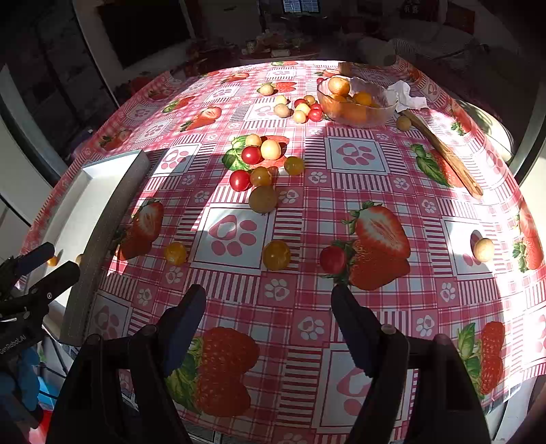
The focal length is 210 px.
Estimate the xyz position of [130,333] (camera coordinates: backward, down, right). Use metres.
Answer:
(-0.151, 0.095, -0.130)

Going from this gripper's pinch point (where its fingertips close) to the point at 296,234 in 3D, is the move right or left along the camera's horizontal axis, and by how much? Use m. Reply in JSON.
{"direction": "right", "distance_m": 0.023}

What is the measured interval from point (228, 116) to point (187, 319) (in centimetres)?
33.7

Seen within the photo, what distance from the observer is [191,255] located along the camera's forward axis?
185 mm

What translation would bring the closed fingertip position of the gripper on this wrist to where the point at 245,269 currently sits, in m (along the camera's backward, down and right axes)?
(-0.042, -0.007, -0.020)

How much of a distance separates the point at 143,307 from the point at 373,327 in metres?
0.188

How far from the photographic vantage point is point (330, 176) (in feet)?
0.687

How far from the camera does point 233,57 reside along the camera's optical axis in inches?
104.78

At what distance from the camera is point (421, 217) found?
16.8 centimetres

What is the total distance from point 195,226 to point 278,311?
0.381ft

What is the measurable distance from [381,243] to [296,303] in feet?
0.292

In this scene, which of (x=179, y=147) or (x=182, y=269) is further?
(x=179, y=147)

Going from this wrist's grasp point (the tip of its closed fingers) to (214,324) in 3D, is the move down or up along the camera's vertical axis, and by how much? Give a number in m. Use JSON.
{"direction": "down", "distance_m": 0.035}

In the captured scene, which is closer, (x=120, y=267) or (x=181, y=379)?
(x=181, y=379)

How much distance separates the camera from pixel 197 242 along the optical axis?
192 millimetres

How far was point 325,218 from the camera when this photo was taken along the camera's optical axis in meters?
0.185

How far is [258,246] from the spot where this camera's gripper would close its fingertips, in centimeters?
5.8

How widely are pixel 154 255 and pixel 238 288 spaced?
99mm

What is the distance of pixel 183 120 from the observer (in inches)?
13.63

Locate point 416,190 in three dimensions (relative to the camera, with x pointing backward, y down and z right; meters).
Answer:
(-0.184, -0.046, 0.163)

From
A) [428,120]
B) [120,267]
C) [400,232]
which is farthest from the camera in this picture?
[428,120]

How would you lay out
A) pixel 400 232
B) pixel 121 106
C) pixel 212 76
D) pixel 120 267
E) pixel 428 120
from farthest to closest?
pixel 212 76
pixel 121 106
pixel 428 120
pixel 120 267
pixel 400 232

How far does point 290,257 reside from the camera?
0.159 metres

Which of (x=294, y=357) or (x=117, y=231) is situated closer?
(x=294, y=357)

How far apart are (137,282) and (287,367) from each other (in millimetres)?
161

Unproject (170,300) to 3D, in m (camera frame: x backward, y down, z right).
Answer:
(-0.164, 0.059, -0.086)

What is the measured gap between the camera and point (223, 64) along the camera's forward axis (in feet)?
8.341
